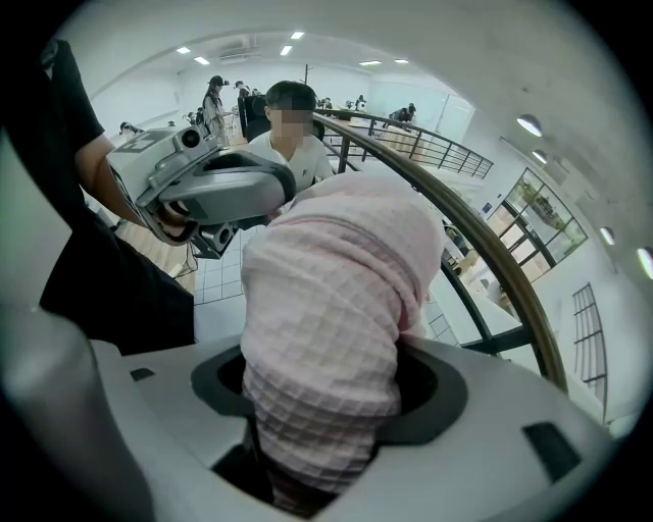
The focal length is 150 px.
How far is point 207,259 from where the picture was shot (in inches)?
19.49

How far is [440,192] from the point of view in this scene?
1.558 ft

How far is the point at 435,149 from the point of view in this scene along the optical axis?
2955mm

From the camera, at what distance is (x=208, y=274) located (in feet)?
1.522

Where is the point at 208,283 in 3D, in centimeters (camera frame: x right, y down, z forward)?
(-40.6, 9.2, 44.6)

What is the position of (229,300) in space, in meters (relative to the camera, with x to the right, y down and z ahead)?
(-0.309, 0.137, 0.428)

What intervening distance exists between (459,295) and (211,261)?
973mm

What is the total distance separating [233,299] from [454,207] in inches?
32.06

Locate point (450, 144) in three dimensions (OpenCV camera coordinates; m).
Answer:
(3.203, -2.934, 2.776)

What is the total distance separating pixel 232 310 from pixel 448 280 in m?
0.804

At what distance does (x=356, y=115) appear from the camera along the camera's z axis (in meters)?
1.914

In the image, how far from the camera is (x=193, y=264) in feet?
4.079

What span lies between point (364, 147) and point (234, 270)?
92.5cm

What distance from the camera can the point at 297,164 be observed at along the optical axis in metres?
0.729

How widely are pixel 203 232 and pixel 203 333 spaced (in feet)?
1.378

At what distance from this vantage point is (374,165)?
8.902 feet

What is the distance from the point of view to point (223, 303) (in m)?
0.420
